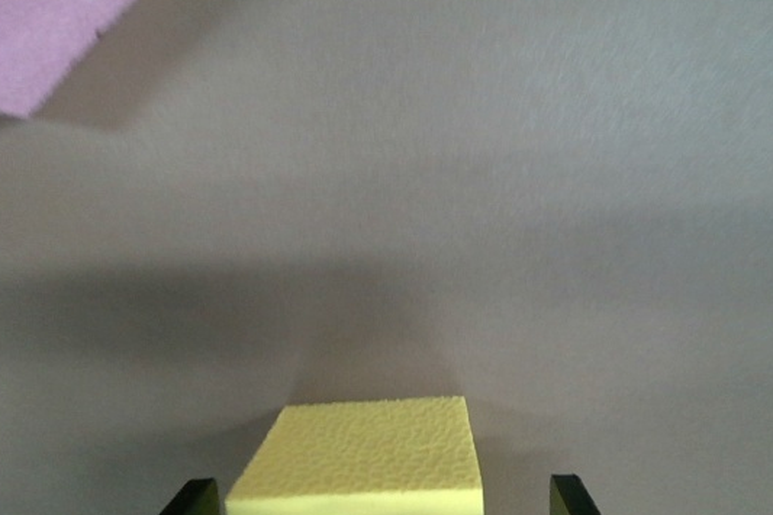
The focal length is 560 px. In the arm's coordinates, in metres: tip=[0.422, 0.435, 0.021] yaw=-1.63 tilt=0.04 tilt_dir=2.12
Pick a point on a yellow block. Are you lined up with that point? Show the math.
Yellow block: at (356, 505)
Where the gripper would land: (385, 486)
Offset right in the picture ≈ -0.003 m
Offset up in the picture ≈ 0.015 m, after correcting for the viewing angle (in raw pixels, the point is below the landing spot)
Picture right, in the arm's axes = (cos(yaw), sin(yaw)) = (cos(-1.63), sin(-1.63)) = (-0.059, -0.998)
Picture up, in the arm's axes = (-sin(yaw), cos(yaw)) = (0.998, -0.059)
Move = offset right · picture right + offset up · picture up = -0.003 · (-0.059, -0.998) + 0.015 · (0.998, -0.059) = (0.015, 0.002) m
Target = tip + move = (0.422, 0.435) + (0.015, 0.002) = (0.437, 0.437) m
Length of the move = √(0.015² + 0.002²) = 0.015 m
Lined up (within 0.02 m)? 0.015 < 0.02, so yes
